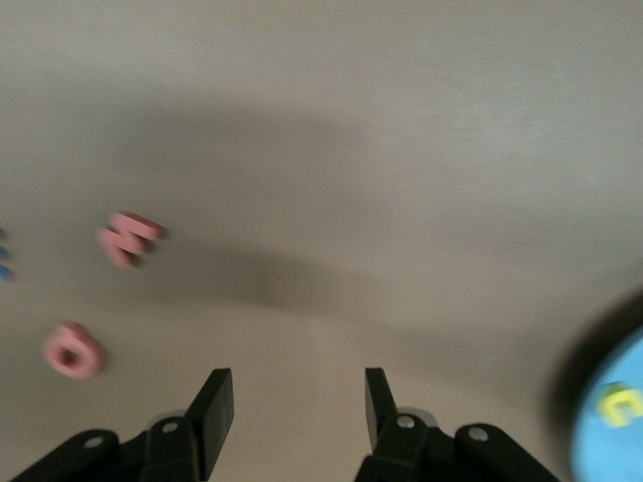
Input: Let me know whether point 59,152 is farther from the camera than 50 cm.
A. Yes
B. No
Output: B
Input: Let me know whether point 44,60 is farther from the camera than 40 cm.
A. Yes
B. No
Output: B
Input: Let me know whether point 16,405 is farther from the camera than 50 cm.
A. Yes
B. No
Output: B
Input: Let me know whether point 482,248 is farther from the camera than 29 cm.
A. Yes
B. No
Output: B
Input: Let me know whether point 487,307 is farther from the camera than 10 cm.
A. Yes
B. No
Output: A
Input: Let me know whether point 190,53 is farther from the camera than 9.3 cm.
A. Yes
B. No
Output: A
